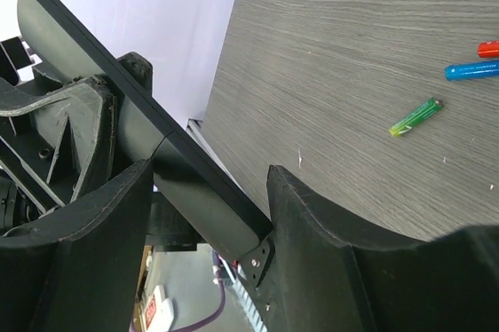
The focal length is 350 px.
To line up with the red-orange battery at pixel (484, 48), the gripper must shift right.
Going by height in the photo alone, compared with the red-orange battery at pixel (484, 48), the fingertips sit lower.
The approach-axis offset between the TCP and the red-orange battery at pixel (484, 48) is 10.2 cm.
